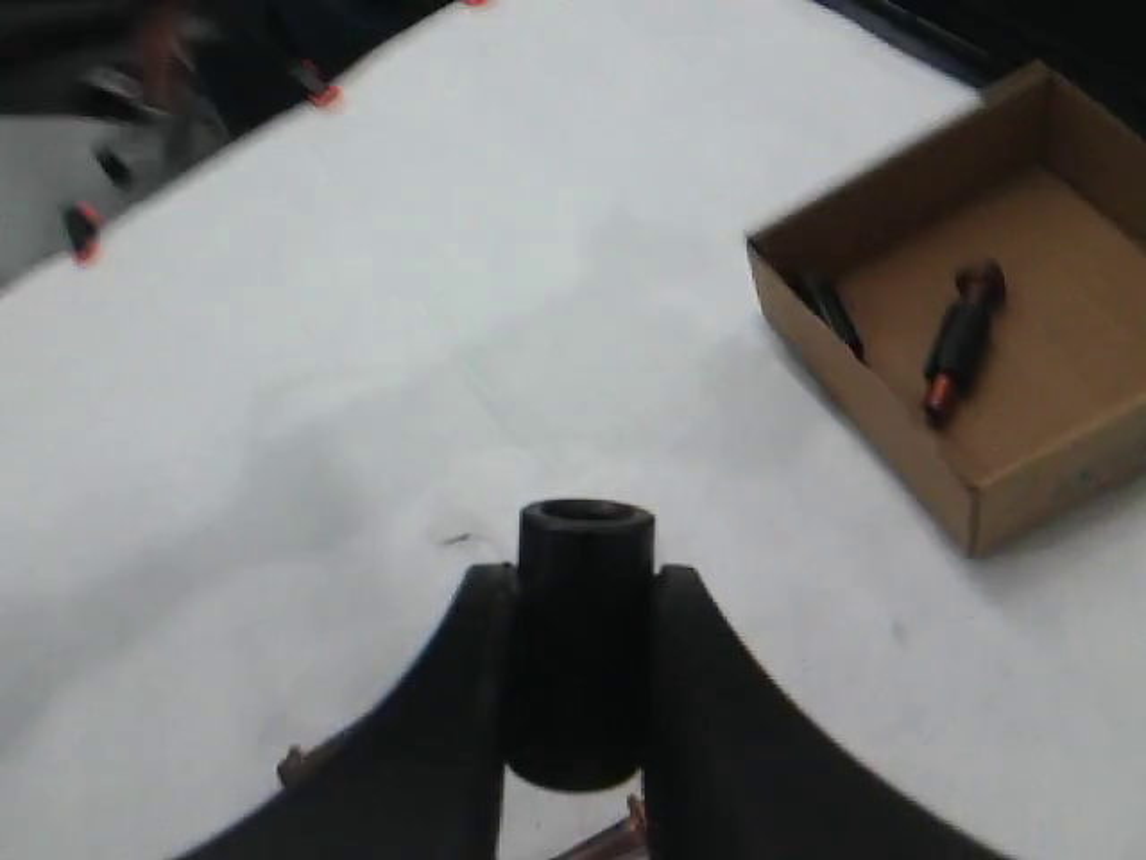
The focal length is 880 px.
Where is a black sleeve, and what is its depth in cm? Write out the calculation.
Location: (584, 690)
Edges: (573, 793), (584, 501)
Apparent size = √((584 - 573)² + (793 - 501)²) = 292 px
True size ≈ 3.7 cm
Depth = focal length × true size / apparent size = 880 × 3.7 / 292 = 11.2 cm
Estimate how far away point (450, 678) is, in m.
0.088
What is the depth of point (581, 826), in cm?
30.8
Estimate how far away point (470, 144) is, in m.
0.519
